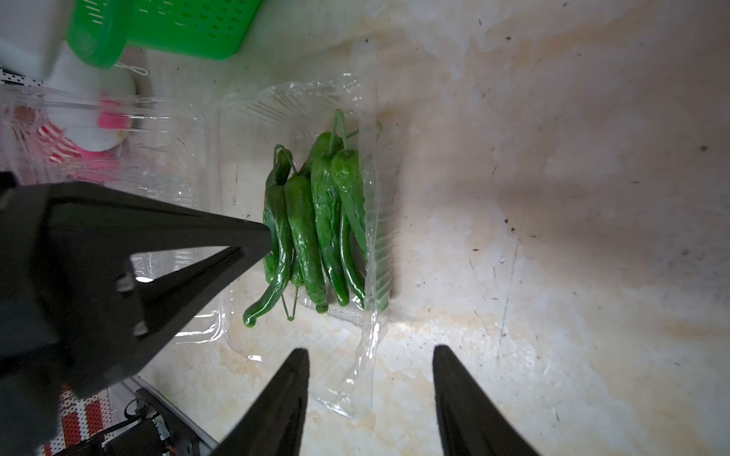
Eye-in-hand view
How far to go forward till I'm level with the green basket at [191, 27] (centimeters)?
17.0 cm
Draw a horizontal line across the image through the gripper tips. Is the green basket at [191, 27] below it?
no
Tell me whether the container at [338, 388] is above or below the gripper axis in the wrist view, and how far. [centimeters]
down: 13.0 cm
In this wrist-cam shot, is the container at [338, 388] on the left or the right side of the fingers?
left
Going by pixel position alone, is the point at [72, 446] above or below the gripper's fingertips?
below
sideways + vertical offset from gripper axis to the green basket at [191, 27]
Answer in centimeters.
left: 13.4 cm, up: 12.6 cm
